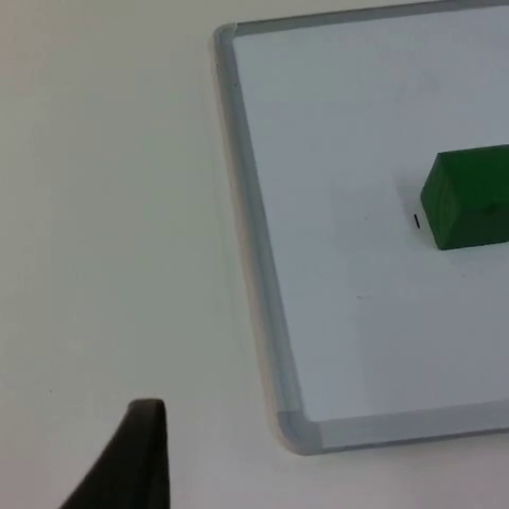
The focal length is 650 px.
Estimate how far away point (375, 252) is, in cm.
45.7
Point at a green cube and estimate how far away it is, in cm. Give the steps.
Location: (469, 197)
Opposite edges: (461, 149), (473, 246)
Span in the image = √((473 - 461)² + (246 - 149)²) = 98 px
Actual span ≈ 6.7 cm
Depth = focal length · actual span / span in the image = 650 · 6.7 / 98 = 44.4 cm
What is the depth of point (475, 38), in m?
0.566
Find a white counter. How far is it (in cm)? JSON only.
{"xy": [21, 213], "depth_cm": 49.5}
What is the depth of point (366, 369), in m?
0.413
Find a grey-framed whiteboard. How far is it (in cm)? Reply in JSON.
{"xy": [255, 265], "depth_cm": 45.9}
